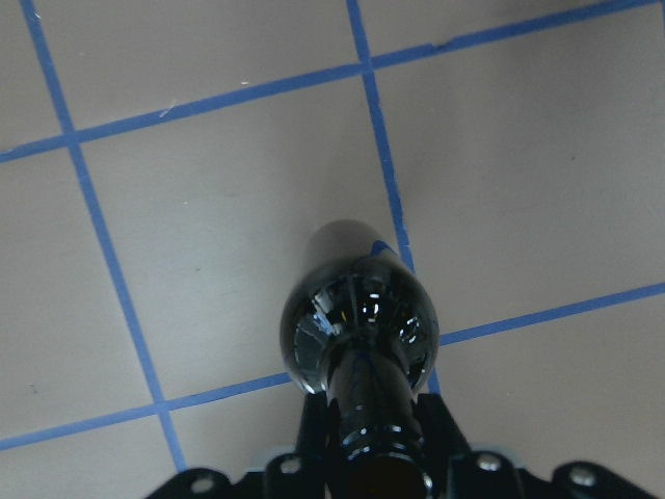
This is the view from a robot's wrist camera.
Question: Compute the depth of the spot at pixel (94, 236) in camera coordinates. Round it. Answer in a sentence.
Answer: The scene depth at the spot at pixel (94, 236) is 40 cm.

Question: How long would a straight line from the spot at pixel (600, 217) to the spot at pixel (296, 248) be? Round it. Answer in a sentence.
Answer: The real-world distance between the spot at pixel (600, 217) and the spot at pixel (296, 248) is approximately 26 cm.

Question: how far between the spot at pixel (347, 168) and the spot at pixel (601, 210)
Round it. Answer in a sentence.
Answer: The segment joining the spot at pixel (347, 168) and the spot at pixel (601, 210) has a length of 22 cm.

